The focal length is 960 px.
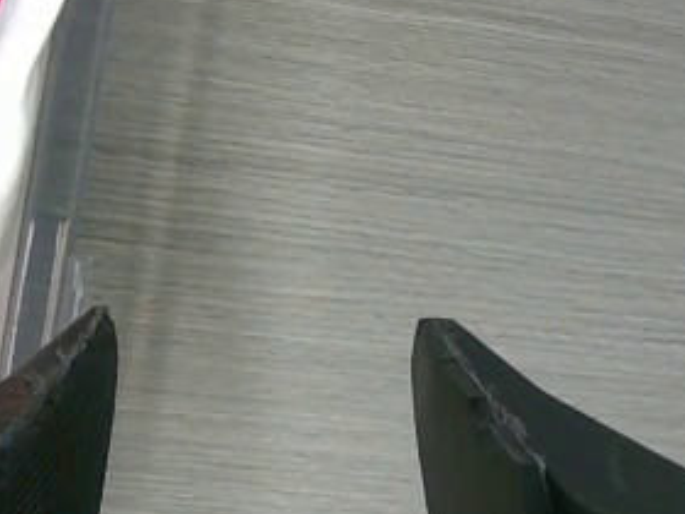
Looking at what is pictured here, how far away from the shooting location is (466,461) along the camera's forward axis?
0.112 m

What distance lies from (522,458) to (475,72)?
0.880ft

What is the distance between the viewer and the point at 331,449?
1.117ft

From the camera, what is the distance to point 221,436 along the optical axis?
0.334 metres

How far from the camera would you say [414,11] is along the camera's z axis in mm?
339

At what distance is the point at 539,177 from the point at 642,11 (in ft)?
0.238

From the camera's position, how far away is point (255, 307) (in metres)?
0.334

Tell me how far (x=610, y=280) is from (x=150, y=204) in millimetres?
167

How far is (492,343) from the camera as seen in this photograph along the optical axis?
349 millimetres

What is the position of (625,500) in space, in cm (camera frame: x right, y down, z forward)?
(2.3, 2.0, 7.9)

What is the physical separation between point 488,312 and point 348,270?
53mm

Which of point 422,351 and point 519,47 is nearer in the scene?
point 422,351

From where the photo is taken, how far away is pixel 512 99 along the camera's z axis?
13.61 inches

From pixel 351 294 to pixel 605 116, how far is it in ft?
0.372

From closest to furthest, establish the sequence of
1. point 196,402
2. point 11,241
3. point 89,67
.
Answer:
point 11,241 → point 89,67 → point 196,402

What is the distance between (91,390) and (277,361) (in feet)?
0.692

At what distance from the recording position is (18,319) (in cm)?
24.7

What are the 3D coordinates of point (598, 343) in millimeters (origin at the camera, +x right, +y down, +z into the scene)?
(92, 31, 355)

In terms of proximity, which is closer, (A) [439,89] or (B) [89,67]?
(B) [89,67]

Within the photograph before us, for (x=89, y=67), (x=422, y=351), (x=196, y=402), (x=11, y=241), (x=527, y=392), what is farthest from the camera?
(x=196, y=402)

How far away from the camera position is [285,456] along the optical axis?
33.8 cm

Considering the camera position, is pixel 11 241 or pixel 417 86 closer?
pixel 11 241

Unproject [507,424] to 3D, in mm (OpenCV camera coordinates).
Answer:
(17, 17, 100)
